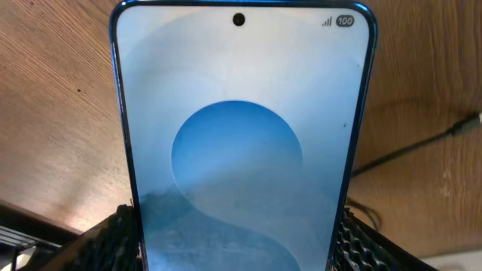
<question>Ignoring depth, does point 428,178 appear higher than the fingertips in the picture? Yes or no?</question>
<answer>Yes.</answer>
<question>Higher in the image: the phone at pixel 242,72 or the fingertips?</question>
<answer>The phone at pixel 242,72.</answer>
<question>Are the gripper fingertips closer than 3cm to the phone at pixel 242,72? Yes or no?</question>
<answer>No.</answer>
